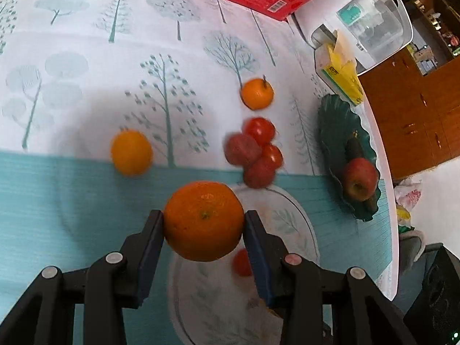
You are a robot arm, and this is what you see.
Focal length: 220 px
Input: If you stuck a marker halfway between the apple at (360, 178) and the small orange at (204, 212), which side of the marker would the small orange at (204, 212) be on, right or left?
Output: left
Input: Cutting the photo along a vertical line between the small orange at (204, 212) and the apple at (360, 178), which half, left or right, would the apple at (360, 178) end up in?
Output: right
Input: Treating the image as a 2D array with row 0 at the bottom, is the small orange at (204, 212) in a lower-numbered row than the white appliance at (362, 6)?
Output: yes
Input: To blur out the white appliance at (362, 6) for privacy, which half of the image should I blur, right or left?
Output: right
